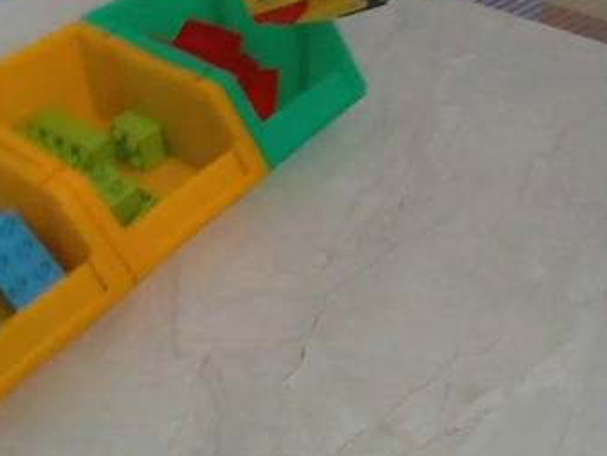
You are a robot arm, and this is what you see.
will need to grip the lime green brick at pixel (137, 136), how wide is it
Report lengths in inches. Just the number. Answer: 1.3
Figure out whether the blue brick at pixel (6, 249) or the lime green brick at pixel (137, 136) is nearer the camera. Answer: blue brick
